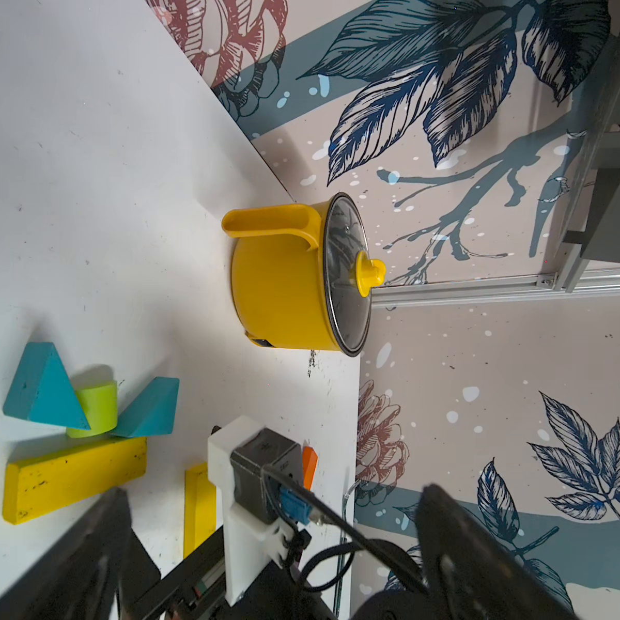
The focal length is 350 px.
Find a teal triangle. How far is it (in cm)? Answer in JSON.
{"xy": [42, 399], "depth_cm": 19.5}
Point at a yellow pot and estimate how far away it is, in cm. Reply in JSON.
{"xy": [307, 274], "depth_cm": 34.1}
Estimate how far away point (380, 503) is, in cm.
78.4
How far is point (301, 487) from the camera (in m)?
0.186
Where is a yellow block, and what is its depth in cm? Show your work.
Location: (52, 481)
Edge pixels: (67, 449), (80, 500)
Size in the image = √((80 - 67)² + (500 - 449)²) = 53 px
True size ≈ 3.3 cm
Distance from the camera = focal length · true size / size in the image = 350 · 3.3 / 53 = 21.8 cm
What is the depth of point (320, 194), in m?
0.603
